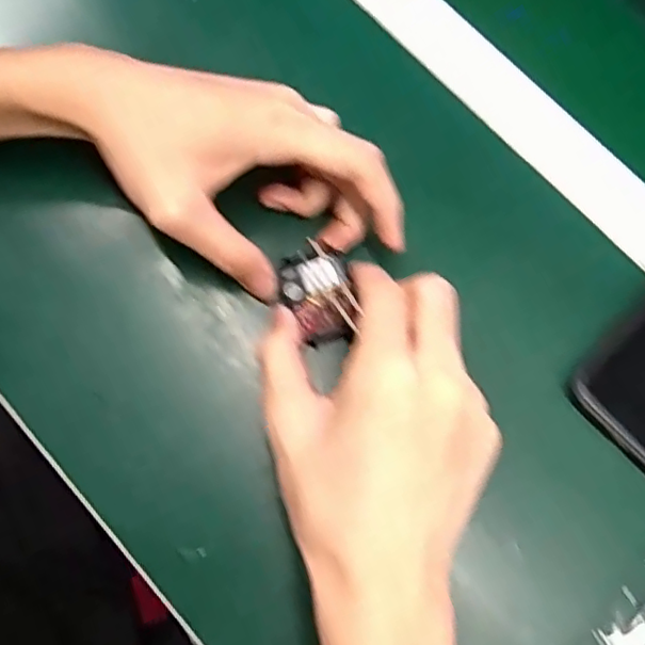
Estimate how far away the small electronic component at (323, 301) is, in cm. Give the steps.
Edge pixels: (313, 244), (313, 346)
True size ~ 5.3 cm
Size in pixels = 346 - 244 = 102 px
Focal length ~ 620 px
Distance from the camera = focal length * true size / size in pixels = 620 * 5.3 / 102 = 32.2 cm
